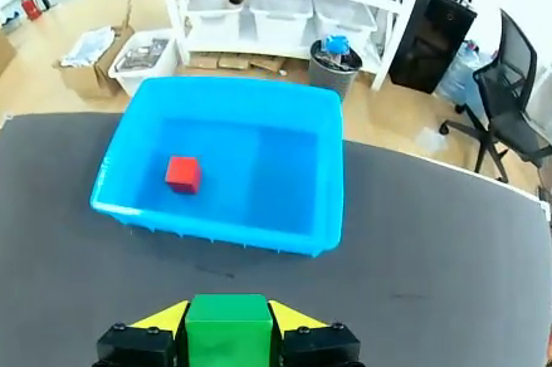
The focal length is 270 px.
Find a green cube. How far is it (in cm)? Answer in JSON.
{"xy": [228, 327], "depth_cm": 9.2}
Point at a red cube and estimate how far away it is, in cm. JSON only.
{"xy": [184, 174], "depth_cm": 26.7}
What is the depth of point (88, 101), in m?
1.324
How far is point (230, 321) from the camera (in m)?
0.092
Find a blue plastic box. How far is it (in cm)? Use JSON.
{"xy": [264, 138], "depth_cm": 30.8}
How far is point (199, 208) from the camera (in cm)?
28.6
